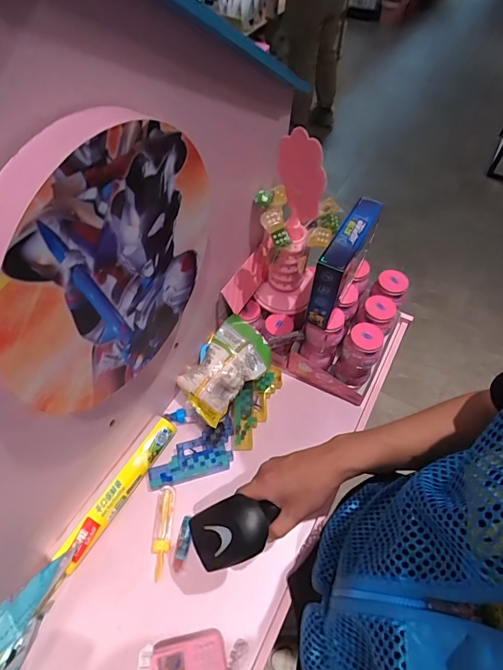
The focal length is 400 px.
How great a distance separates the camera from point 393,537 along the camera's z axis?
0.345 meters

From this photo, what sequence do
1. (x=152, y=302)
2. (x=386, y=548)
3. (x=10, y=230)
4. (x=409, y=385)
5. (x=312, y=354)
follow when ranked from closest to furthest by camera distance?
(x=10, y=230), (x=386, y=548), (x=152, y=302), (x=312, y=354), (x=409, y=385)

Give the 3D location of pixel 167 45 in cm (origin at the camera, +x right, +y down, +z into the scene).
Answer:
(-7.5, -25.6, 35.6)

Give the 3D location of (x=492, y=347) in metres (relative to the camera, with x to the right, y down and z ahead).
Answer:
(1.117, 0.057, 1.868)

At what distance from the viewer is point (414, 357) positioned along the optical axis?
1.812 m

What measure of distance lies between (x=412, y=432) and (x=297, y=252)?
1.173ft

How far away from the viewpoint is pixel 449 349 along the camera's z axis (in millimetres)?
1835

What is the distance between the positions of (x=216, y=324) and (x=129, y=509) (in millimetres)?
361

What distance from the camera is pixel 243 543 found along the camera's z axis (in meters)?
0.455

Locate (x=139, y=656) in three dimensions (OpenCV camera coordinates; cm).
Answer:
(-15.3, 43.8, 54.9)

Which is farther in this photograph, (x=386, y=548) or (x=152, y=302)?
(x=152, y=302)

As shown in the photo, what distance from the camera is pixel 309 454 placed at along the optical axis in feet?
1.613

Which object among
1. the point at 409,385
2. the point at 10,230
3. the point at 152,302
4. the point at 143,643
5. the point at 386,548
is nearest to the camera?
the point at 10,230

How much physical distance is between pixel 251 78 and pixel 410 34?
6.915 feet

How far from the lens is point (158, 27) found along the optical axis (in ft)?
1.091

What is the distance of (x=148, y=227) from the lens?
0.394 metres

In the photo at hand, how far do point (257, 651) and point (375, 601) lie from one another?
32.4 centimetres

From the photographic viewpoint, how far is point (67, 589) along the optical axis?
0.583 m

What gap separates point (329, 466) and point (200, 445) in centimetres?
29.9

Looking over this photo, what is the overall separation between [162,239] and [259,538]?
1.151 ft

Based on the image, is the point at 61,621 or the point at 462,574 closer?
the point at 462,574

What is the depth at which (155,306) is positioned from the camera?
1.573 ft

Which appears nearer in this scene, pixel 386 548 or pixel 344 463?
pixel 386 548
